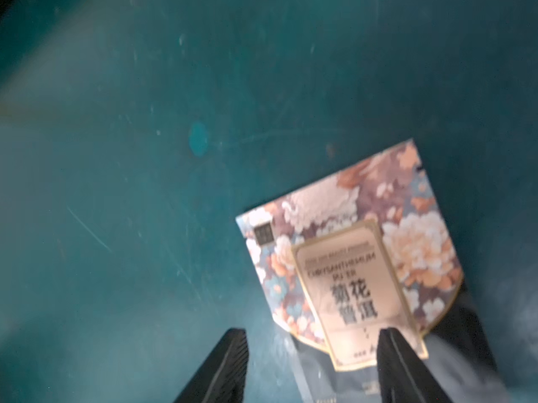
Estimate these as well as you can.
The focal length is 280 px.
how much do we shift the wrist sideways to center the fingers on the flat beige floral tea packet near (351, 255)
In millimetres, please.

About 19 millimetres to the right, I think.

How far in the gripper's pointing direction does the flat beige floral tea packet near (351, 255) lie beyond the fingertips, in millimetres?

Something like 27 millimetres.

